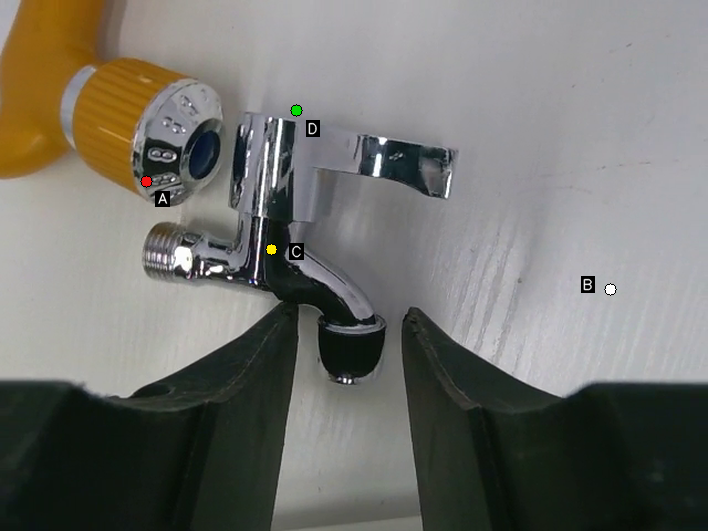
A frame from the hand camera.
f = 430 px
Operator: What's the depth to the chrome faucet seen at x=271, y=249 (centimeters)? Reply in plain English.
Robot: 13.3 centimetres or so.
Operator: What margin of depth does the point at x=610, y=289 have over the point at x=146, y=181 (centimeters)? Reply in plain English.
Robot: By about 2.8 centimetres.
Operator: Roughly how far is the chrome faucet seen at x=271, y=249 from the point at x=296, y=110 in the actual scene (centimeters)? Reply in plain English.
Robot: The distance is about 5.0 centimetres.
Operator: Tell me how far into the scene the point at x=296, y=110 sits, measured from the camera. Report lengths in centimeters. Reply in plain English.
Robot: Approximately 14.7 centimetres.
